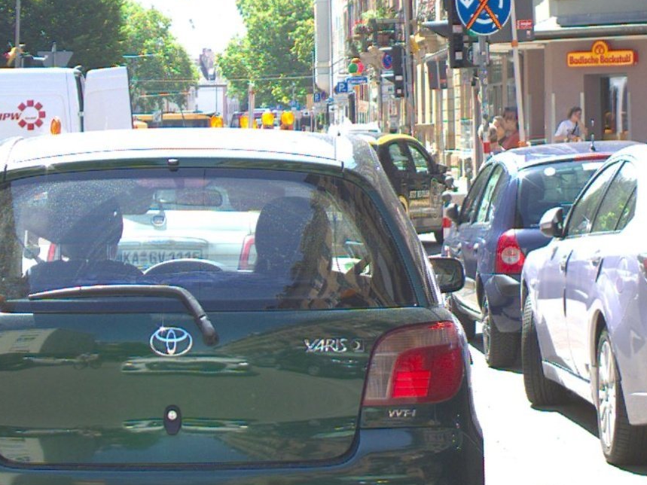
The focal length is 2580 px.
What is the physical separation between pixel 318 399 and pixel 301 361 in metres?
0.11

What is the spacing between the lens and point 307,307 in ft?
22.3

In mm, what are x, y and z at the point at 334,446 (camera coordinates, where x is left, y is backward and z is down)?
(-26, -6529, 509)

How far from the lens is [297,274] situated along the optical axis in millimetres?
7668

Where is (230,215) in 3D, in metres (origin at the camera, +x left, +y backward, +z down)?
(0.32, -8.97, -0.09)

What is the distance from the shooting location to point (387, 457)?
657 centimetres

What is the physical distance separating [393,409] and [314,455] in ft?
0.89

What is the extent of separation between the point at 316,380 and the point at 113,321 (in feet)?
1.78

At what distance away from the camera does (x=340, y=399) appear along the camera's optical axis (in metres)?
6.62

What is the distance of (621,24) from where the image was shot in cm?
4874

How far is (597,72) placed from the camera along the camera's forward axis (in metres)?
48.9

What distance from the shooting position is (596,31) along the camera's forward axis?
156 ft

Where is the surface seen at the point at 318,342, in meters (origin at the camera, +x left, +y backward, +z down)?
(0.01, -6.58, 0.25)

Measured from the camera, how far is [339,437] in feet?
21.6

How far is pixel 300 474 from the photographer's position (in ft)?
21.5
